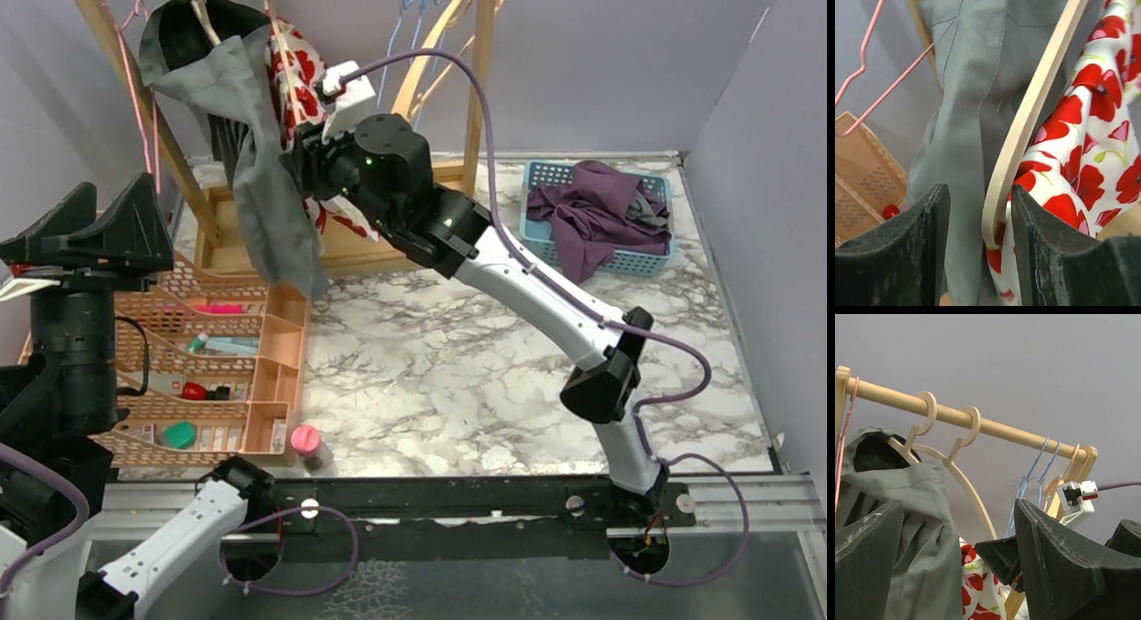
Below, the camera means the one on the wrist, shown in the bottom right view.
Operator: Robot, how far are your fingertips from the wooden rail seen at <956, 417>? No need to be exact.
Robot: 373 mm
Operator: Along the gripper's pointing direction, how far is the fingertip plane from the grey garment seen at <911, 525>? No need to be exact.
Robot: 138 mm
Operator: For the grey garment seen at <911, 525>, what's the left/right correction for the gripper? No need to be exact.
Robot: 91 mm to the left
